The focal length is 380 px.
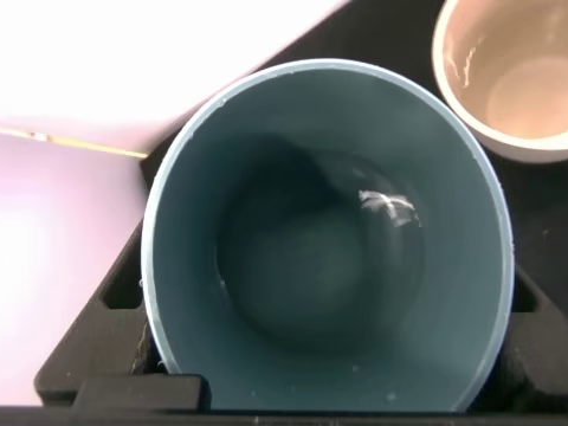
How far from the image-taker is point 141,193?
369mm

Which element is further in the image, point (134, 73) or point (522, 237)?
point (134, 73)

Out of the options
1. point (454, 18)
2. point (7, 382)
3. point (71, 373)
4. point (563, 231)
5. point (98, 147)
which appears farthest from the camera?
point (98, 147)

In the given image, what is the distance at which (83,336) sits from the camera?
0.073m

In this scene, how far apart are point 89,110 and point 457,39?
28.3 centimetres

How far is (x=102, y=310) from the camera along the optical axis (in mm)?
78

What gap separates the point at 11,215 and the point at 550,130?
1.207 ft

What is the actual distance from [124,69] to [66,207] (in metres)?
0.126

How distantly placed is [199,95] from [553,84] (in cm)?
25.5

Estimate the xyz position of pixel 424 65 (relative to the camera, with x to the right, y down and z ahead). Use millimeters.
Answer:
(89, -94, 246)

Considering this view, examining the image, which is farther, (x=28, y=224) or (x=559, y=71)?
(x=28, y=224)

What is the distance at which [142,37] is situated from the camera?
269mm

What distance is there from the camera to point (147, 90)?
31.5cm

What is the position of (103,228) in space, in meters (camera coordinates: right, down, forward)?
(-0.159, 0.014, 0.331)

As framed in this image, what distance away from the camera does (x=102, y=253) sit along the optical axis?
325 millimetres

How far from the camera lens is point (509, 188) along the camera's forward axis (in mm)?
221

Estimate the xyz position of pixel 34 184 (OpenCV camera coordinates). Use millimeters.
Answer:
(-206, -24, 307)

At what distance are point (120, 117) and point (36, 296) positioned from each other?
16.4cm

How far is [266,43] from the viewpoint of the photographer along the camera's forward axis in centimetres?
30.2

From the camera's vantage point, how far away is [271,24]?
11.33 inches

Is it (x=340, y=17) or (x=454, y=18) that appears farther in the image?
(x=340, y=17)

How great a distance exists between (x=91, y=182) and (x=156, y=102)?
0.307 feet

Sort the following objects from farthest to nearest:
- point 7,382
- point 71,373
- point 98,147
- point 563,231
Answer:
point 98,147 > point 7,382 > point 563,231 > point 71,373
